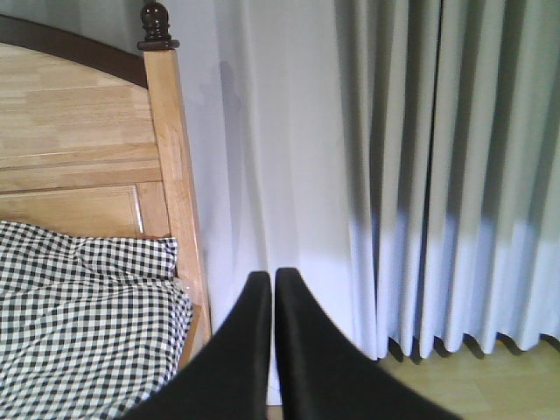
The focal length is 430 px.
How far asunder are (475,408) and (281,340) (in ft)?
4.790

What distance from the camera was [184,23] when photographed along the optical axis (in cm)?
107.4

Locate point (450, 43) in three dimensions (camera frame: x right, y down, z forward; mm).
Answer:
(462, -383, 1135)

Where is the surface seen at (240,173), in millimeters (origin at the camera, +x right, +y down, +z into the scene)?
(-85, -46, 1165)

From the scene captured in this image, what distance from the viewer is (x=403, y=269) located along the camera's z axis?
137.4 cm

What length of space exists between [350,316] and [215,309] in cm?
37.7

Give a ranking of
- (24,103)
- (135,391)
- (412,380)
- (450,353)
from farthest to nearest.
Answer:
(450,353), (412,380), (24,103), (135,391)

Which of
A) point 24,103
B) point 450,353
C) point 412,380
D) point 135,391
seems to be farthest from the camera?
point 450,353

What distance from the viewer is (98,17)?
41.97 inches

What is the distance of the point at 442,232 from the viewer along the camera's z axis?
51.49 inches

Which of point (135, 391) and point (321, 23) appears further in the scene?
point (321, 23)

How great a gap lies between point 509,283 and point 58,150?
54.67 inches

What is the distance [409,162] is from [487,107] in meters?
0.253

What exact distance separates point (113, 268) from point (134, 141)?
0.300 metres

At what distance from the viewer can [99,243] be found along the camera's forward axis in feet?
3.432

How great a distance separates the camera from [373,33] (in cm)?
115.6

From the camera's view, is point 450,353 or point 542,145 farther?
point 450,353

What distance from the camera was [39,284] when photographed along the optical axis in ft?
3.028

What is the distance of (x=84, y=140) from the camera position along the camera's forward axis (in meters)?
1.006

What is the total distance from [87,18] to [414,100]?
0.877 metres

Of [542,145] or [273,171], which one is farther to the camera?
[542,145]

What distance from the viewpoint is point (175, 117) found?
987 millimetres

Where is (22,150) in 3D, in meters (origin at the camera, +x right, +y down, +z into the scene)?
(-0.575, -0.094, 1.007)
